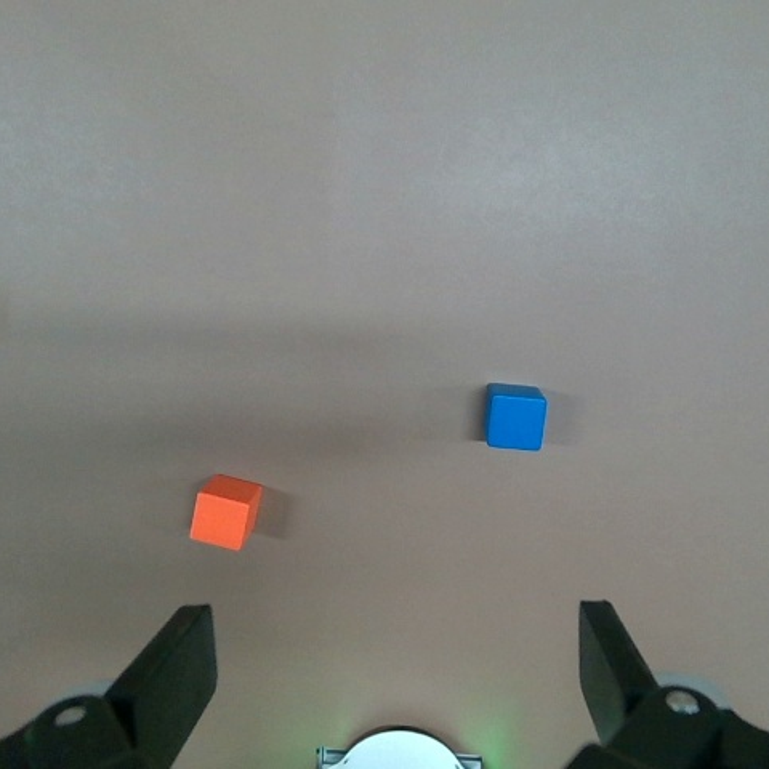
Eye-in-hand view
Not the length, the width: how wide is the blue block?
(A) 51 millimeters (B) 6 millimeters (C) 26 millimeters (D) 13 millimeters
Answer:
A
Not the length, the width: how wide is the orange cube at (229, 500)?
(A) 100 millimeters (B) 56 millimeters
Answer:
B
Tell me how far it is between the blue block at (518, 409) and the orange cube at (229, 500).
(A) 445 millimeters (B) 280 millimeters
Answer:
B
